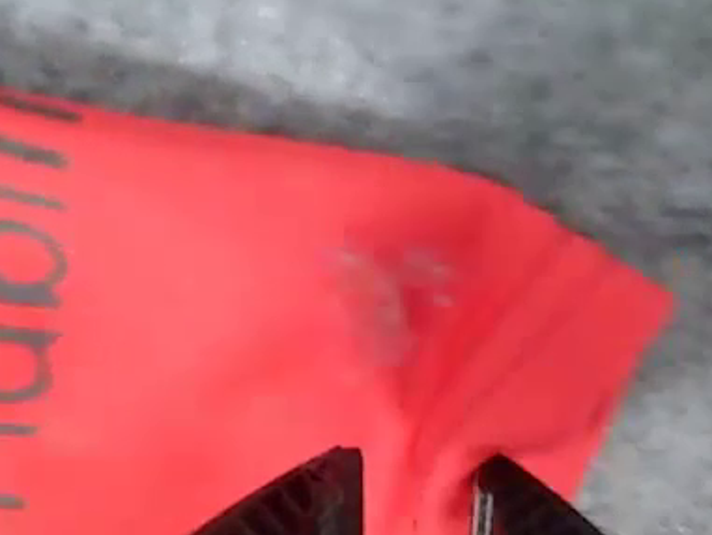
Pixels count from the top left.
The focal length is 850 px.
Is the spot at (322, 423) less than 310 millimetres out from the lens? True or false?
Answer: true
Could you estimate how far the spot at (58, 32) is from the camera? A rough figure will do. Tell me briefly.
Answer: About 123 millimetres.
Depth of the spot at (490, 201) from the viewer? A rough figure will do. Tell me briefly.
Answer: The camera is 121 millimetres from the spot at (490, 201).
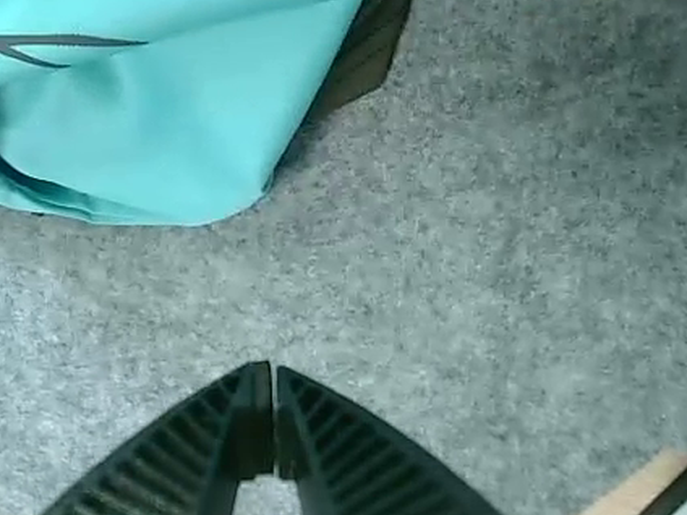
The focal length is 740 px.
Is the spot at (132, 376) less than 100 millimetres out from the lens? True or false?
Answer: false
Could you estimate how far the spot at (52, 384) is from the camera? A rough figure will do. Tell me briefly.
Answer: About 284 millimetres.
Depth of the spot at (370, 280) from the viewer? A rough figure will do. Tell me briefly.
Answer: The camera is 246 millimetres from the spot at (370, 280).
